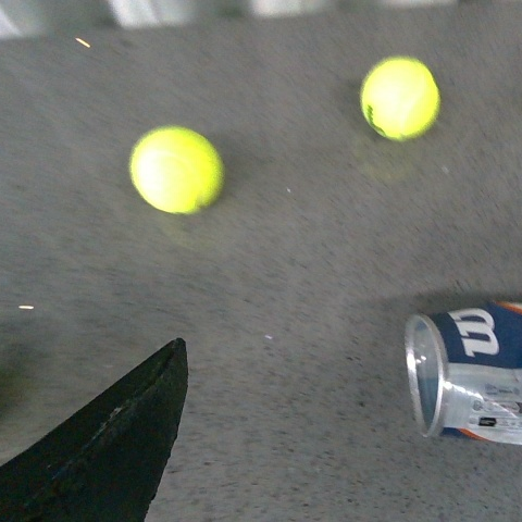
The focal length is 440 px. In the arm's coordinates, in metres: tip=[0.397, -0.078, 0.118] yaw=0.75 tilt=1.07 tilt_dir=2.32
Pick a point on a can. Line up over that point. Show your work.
Can: at (475, 359)
Where the gripper would land: (324, 469)
Error right in the picture ~ 0.081 m
Error up in the picture ~ 0.049 m
Picture right, in the arm's axes = (cos(yaw), sin(yaw)) = (cos(0.75), sin(0.75)) = (0.732, 0.682)
Picture up, in the arm's axes = (-sin(yaw), cos(yaw)) = (-0.682, 0.732)
Move = error right * picture right + error up * picture up = 0.081 * (0.732, 0.682) + 0.049 * (-0.682, 0.732) = (0.026, 0.091) m
Goal = tip + move = (0.397, -0.078) + (0.026, 0.091) = (0.423, 0.013) m
Distance to move = sqrt(0.026**2 + 0.091**2) = 0.095 m
Lined up to begin with (within 0.02 m)? 0.095 >= 0.02, so no
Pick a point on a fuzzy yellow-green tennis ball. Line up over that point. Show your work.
Fuzzy yellow-green tennis ball: at (400, 95)
Where the gripper would land: (324, 469)
Error right in the picture ~ 0.057 m
Error up in the picture ~ 0.278 m
Picture right, in the arm's axes = (cos(yaw), sin(yaw)) = (cos(0.75), sin(0.75)) = (0.732, 0.682)
Picture up, in the arm's axes = (-sin(yaw), cos(yaw)) = (-0.682, 0.732)
Move = error right * picture right + error up * picture up = 0.057 * (0.732, 0.682) + 0.278 * (-0.682, 0.732) = (-0.148, 0.242) m
Goal = tip + move = (0.397, -0.078) + (-0.148, 0.242) = (0.249, 0.164) m
Distance to move = sqrt((-0.148)**2 + 0.242**2) = 0.284 m
Lined up to begin with (within 0.02 m)? 0.284 >= 0.02, so no
